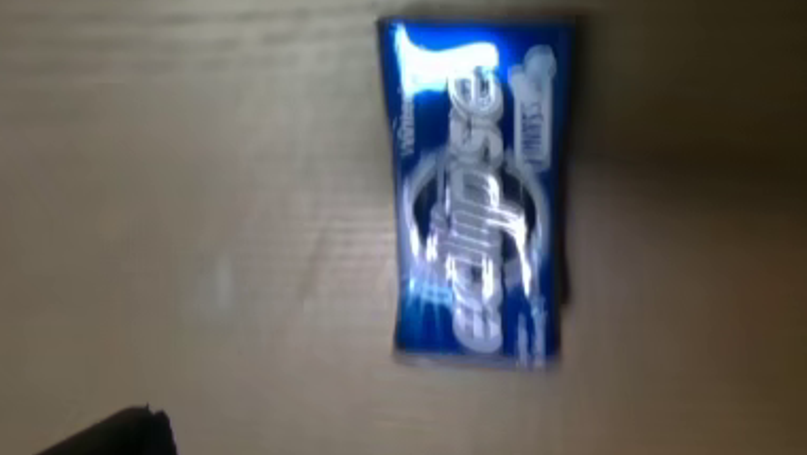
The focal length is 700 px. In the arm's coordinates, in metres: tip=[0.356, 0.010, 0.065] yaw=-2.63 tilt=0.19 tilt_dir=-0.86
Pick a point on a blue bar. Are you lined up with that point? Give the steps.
Blue bar: at (476, 194)
Spot straight below the gripper: (518, 263)
Offset right in the image ~ -0.009 m
Offset up in the image ~ 0.015 m
Image right, in the arm's axes = (cos(yaw), sin(yaw)) = (cos(-2.63), sin(-2.63)) = (-0.872, -0.490)
Image up, in the arm's axes = (-sin(yaw), cos(yaw)) = (0.490, -0.872)
Move = offset right * image right + offset up * image up = -0.009 * (-0.872, -0.490) + 0.015 * (0.490, -0.872) = (0.015, -0.009) m
Target = tip + move = (0.356, 0.010) + (0.015, -0.009) = (0.371, 0.001) m
Length of the move = sqrt(0.015**2 + (-0.009)**2) = 0.017 m
Lined up (within 0.02 m)? 0.017 < 0.02, so yes
